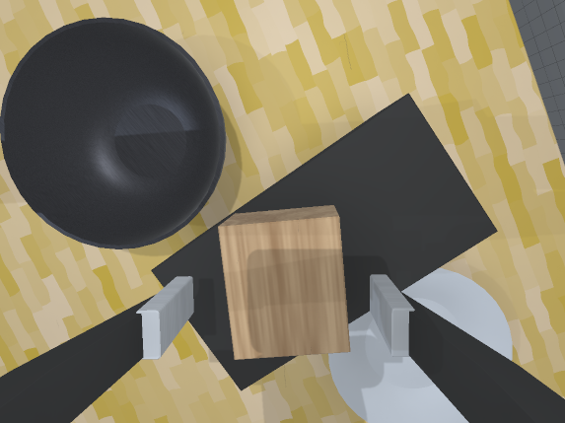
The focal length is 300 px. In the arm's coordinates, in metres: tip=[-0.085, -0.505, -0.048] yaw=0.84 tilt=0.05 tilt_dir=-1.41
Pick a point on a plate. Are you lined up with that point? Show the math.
Plate: pixel (400, 379)
Spot straight below the gripper: (286, 270)
Error right in the image ≈ 0.097 m
Error up in the image ≈ -0.132 m
Image right, in the arm's axes = (cos(yaw), sin(yaw)) = (cos(0.84), sin(0.84)) = (0.667, 0.745)
Image up, in the arm's axes = (-sin(yaw), cos(yaw)) = (-0.745, 0.667)
Move = error right × image right + error up × image up = 0.097 × (0.667, 0.745) + (-0.132) × (-0.745, 0.667) = (0.163, -0.016) m
Goal = tip + move = (-0.085, -0.505) + (0.163, -0.016) = (0.078, -0.521) m
Length of the move = √(0.163² + (-0.016)²) = 0.164 m
Lined up (within 0.02 m)? 0.164 ≥ 0.02, so no
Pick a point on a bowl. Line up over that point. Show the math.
Bowl: pixel (112, 133)
Spot straight below the gripper: (286, 270)
Error right in the image ≈ -0.154 m
Error up in the image ≈ 0.091 m
Image right, in the arm's axes = (cos(yaw), sin(yaw)) = (cos(0.84), sin(0.84)) = (0.667, 0.745)
Image up, in the arm's axes = (-sin(yaw), cos(yaw)) = (-0.745, 0.667)
Move = error right × image right + error up × image up = -0.154 × (0.667, 0.745) + 0.091 × (-0.745, 0.667) = (-0.171, -0.054) m
Goal = tip + move = (-0.085, -0.505) + (-0.171, -0.054) = (-0.256, -0.559) m
Length of the move = √((-0.171)² + (-0.054)²) = 0.179 m
Lined up to begin with (within 0.02 m)? 0.179 ≥ 0.02, so no
